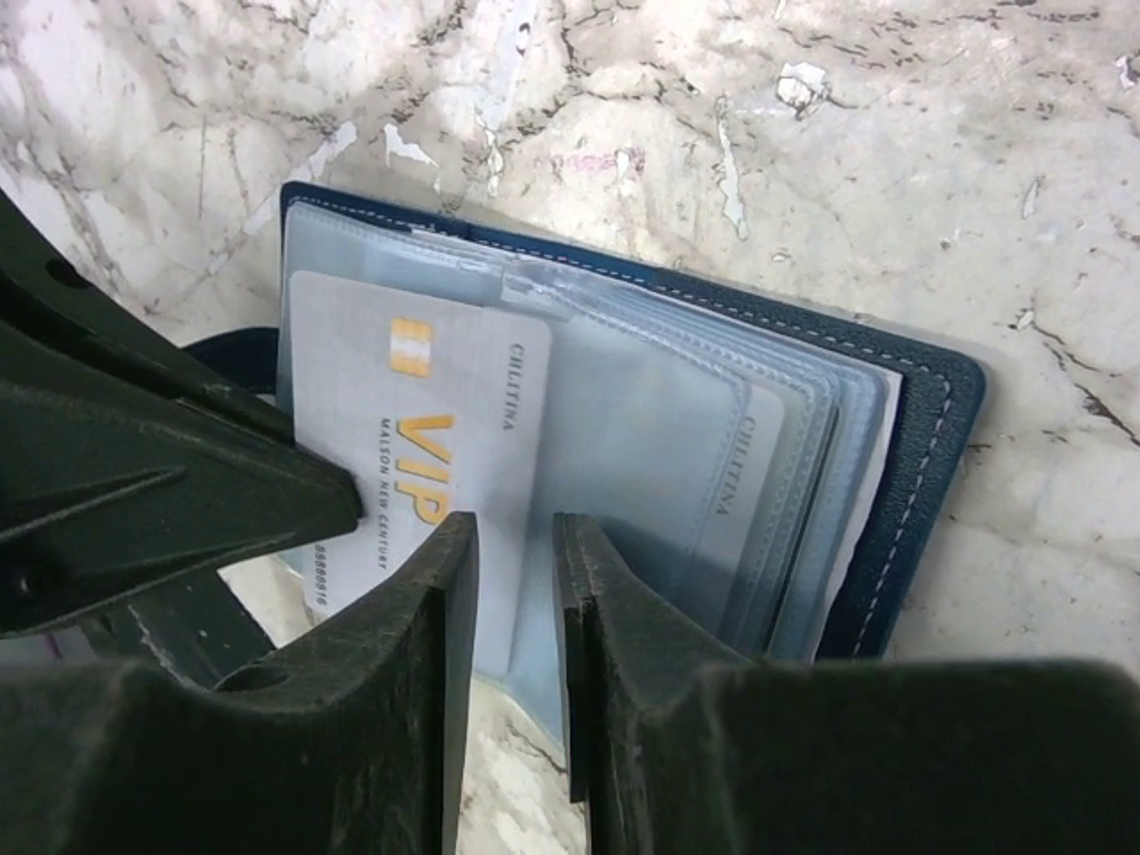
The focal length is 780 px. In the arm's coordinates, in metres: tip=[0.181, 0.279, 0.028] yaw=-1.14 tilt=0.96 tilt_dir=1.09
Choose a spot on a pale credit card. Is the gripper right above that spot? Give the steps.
Pale credit card: at (419, 369)
Spot straight below the gripper: (546, 519)
Gap right in the picture ≈ -0.025 m
Gap up in the picture ≈ 0.029 m
Picture right, in the arm's axes = (cos(yaw), sin(yaw)) = (cos(-1.14), sin(-1.14)) = (0.418, -0.909)
Picture up, in the arm's axes = (-sin(yaw), cos(yaw)) = (0.909, 0.418)
Move = gap right × picture right + gap up × picture up = -0.025 × (0.418, -0.909) + 0.029 × (0.909, 0.418) = (0.016, 0.035) m
Goal = tip + move = (0.181, 0.279) + (0.016, 0.035) = (0.197, 0.314) m
Length of the move = √(0.016² + 0.035²) = 0.038 m
Lined up (within 0.02 m)? 0.038 ≥ 0.02, so no
